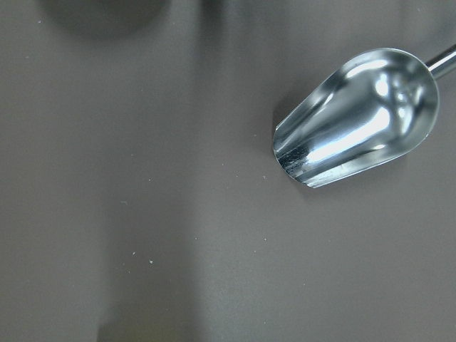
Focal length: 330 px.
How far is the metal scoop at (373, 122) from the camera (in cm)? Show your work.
Physical size ≈ 9.8 cm
Endpoints: (348, 61), (390, 160)
Size in pixels = √((390 − 348)² + (160 − 61)²) = 108 px
Distance from the camera = focal length × physical size ÷ size in pixels = 330 × 9.8 ÷ 108 = 29.9 cm
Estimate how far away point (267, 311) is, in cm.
33.5
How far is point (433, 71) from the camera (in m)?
0.288
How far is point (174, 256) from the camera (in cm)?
33.2
